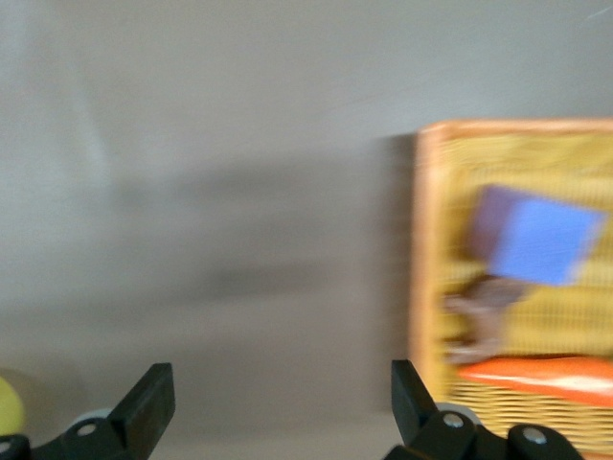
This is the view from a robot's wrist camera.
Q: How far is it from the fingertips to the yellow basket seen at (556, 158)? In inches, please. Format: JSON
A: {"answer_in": 11.0}
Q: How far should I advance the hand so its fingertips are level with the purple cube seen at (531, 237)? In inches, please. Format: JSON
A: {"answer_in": 4.5}
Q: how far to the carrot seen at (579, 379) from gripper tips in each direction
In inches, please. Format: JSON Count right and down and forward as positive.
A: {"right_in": 10.3, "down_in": 3.7, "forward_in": 6.3}
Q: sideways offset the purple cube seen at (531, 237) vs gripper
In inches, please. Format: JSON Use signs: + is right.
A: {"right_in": 7.0}
